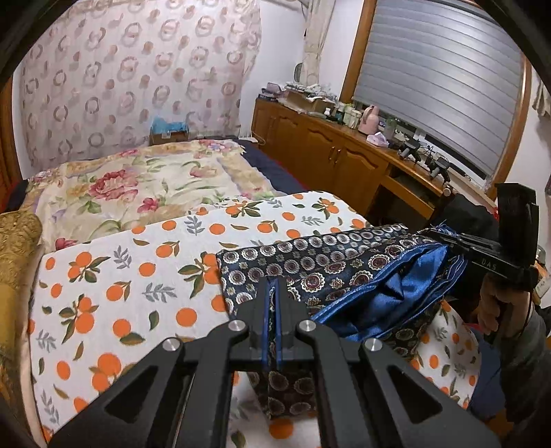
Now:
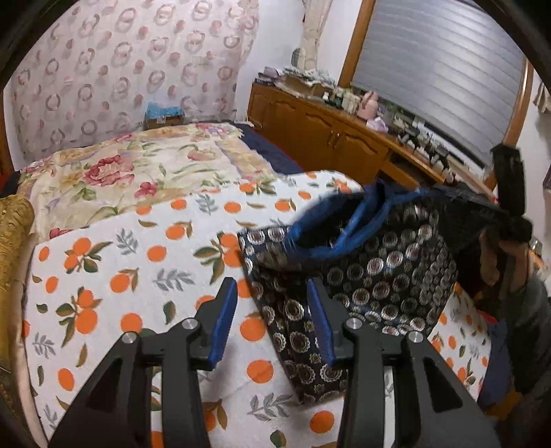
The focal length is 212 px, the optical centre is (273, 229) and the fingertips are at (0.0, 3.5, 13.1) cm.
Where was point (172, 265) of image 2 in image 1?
[159, 279]
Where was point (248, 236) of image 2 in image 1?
[224, 256]
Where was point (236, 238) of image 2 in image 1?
[215, 258]
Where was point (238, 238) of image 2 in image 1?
[216, 259]
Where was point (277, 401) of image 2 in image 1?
[240, 405]
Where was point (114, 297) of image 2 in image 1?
[108, 304]
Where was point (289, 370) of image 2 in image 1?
[251, 378]
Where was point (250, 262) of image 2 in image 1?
[224, 280]
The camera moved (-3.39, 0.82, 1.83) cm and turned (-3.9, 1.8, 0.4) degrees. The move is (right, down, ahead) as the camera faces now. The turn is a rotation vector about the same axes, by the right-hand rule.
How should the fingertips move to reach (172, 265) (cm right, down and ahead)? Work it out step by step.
Same point in image 1: (159, 279)
Lens distortion: too large to triangulate
Depth by eye ~ 18.2 cm
Right of the camera ~ -9.5 cm
Down from the camera ~ 3.4 cm
From the fingertips = (right, down, depth) - fingertips = (-9.5, 3.4, 18.2) - (0.0, 3.5, 13.1) = (-9.5, -0.1, 5.1) cm
Between the fingers? no
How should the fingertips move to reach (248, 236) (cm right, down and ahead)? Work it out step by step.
Same point in image 1: (224, 256)
Lens distortion: small
Without the rotation = (224, 256) rotated by (3.9, -1.8, -0.4) degrees = (217, 242)
Parallax in x = 217 - 248 = -31 px
Pixels from centre = 217 - 273 = -56 px
Depth = (focal length * move right - pixels from centre * move ahead) / parallax = (212 * (-3.39) - (-56) * 1.83) / (-31) = (-718.68 - (-102.48)) / (-31) = -616.2 / (-31) = 19.9 cm
Right of the camera = (x - centre x) * depth / focal length = (248 - 273) * 19.9 / 212 = -2.3 cm
Down from the camera = (y - centre y) * depth / focal length = (236 - 229) * 19.9 / 212 = 0.7 cm
From the fingertips = (right, down, depth) - fingertips = (-2.3, 0.7, 19.9) - (0.0, 3.5, 13.1) = (-2.3, -2.8, 6.8) cm
Between the fingers? no
